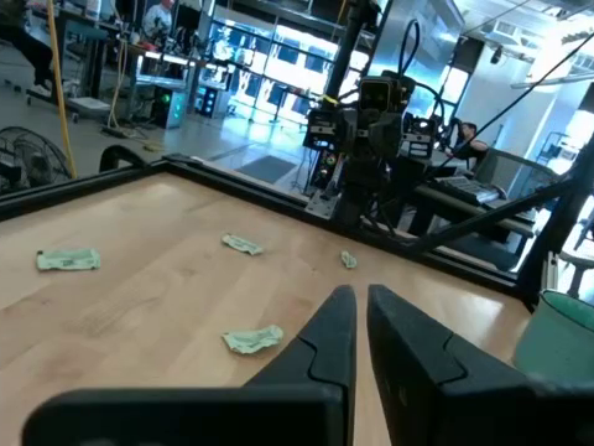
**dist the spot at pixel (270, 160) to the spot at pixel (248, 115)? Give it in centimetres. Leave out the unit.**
69.0

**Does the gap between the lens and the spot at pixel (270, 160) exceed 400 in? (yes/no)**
No.

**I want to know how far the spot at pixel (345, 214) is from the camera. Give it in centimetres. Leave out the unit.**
74.8

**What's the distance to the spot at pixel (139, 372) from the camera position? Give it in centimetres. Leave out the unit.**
30.3

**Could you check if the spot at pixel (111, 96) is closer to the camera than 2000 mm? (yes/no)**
No.

